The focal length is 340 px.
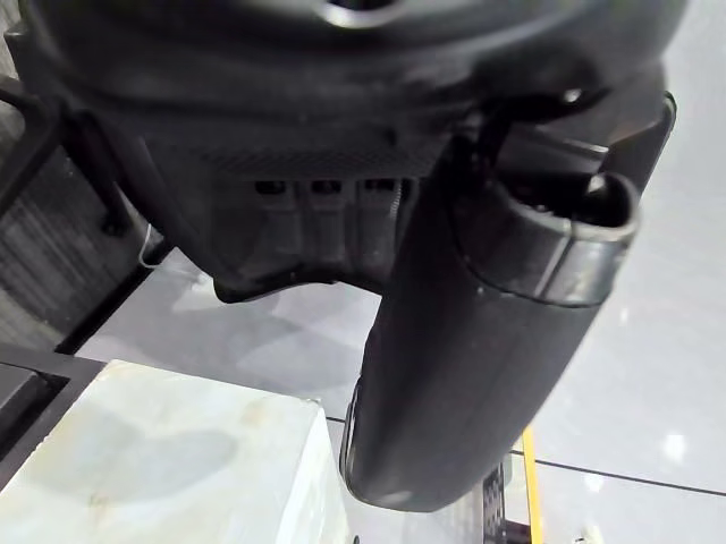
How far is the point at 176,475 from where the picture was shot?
0.166 m

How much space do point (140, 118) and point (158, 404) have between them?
193 mm

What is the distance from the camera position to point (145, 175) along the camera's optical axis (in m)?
0.389

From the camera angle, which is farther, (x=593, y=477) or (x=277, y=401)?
(x=593, y=477)

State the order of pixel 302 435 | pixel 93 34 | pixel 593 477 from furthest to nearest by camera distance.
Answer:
pixel 593 477, pixel 302 435, pixel 93 34

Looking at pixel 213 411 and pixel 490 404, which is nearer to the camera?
pixel 490 404

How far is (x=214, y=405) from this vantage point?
0.193 m

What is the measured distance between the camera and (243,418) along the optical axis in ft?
0.614

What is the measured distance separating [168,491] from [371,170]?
180mm

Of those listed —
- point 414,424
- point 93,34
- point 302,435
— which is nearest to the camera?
point 93,34

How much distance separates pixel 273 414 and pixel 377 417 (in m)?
0.144

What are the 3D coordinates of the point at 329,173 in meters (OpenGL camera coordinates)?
(-0.010, 0.024, -0.072)

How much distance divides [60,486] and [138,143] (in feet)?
1.105

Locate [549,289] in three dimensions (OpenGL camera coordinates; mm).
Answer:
(22, 0, -44)

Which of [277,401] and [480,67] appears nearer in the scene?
[480,67]

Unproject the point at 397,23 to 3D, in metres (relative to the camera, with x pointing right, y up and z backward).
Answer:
(0.002, 0.032, -0.042)

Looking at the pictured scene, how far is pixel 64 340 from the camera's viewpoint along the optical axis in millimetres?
689

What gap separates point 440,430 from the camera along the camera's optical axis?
0.195ft

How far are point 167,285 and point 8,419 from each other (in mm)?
680

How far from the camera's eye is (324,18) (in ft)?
0.138

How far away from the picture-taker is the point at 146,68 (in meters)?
0.042

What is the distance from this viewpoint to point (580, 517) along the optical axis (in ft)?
1.842

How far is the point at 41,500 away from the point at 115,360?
0.261 feet
